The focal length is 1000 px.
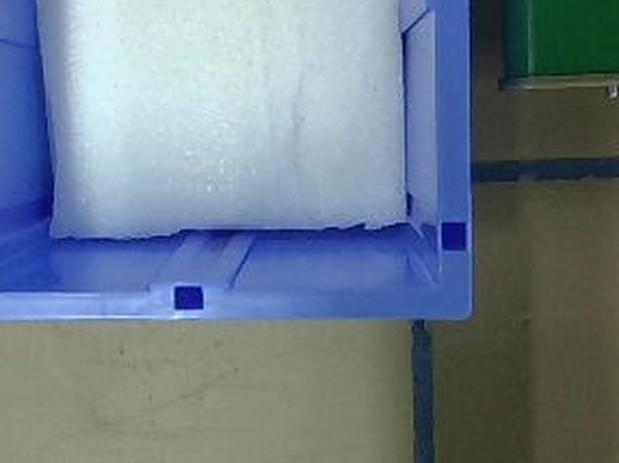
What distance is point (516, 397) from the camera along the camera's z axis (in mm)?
509

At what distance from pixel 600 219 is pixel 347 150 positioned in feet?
0.431

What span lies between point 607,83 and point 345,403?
0.201 metres

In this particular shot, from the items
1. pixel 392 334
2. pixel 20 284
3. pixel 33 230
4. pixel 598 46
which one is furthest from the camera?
pixel 392 334

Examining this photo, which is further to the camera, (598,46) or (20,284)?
(598,46)

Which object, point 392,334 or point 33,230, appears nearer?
point 33,230

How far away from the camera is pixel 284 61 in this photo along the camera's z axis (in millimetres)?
454

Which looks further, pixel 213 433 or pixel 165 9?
pixel 213 433

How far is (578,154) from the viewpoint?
19.42 inches

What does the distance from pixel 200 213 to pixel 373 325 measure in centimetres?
10.7

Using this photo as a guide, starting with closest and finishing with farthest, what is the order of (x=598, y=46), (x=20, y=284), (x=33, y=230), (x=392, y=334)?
(x=20, y=284)
(x=598, y=46)
(x=33, y=230)
(x=392, y=334)

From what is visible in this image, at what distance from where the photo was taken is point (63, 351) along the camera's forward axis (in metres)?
0.508

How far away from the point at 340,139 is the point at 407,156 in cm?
3.1

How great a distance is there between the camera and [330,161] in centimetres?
45.9

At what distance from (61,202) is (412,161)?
162mm

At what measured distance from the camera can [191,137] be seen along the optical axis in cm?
45.8

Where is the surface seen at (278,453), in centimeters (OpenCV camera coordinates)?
(-1.6, 11.2, 51.3)

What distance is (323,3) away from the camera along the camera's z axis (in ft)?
1.478

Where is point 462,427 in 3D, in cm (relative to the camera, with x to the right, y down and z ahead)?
(7.5, 9.7, 51.1)

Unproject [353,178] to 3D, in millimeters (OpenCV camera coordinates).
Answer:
(20, -24, 460)

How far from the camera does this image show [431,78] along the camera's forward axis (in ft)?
1.207

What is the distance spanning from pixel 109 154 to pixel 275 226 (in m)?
0.084

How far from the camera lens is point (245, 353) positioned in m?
0.507
